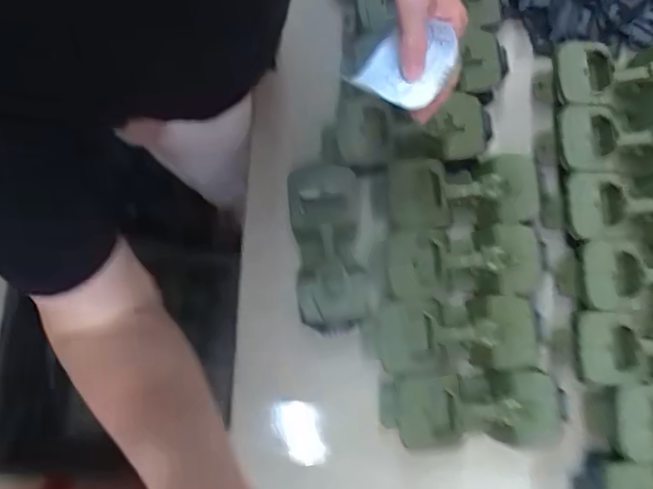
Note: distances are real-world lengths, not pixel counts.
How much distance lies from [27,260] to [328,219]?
1.031 feet

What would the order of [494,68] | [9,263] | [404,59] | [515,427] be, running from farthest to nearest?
[494,68], [515,427], [404,59], [9,263]

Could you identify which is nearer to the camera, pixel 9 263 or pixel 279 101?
pixel 9 263

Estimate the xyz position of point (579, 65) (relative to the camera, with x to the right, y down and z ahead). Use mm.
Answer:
(292, -207, 624)

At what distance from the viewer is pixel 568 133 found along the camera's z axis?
2.015ft

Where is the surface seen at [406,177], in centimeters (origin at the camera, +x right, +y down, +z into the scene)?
(9.0, -7.5, 60.2)

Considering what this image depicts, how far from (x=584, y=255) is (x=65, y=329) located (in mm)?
521

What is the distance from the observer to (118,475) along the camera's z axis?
42.69 inches

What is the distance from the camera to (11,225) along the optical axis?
0.35 m

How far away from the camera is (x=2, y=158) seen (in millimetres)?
353

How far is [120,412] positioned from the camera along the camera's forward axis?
0.33 metres

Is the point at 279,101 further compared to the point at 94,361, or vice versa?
the point at 279,101

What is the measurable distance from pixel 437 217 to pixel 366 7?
264mm

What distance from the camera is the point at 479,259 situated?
60.4cm

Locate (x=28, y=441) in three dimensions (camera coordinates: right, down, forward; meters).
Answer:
(-0.569, 0.376, 1.030)

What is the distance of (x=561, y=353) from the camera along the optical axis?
636mm

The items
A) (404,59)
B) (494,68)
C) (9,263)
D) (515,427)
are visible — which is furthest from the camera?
(494,68)

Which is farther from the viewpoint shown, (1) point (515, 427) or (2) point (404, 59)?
(1) point (515, 427)

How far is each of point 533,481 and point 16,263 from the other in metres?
0.57

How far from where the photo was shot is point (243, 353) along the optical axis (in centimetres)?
62.5

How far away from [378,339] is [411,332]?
3.7 cm

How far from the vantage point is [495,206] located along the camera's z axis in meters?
0.61

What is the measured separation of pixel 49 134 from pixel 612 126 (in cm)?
57.2
